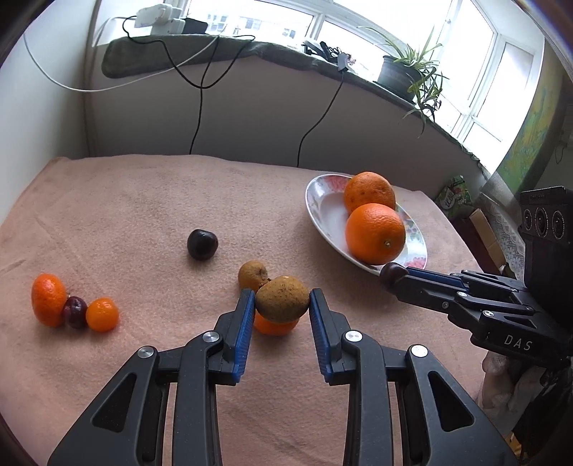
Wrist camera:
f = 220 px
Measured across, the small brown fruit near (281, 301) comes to 3 centimetres.
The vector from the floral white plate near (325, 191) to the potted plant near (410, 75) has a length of 46 centimetres.
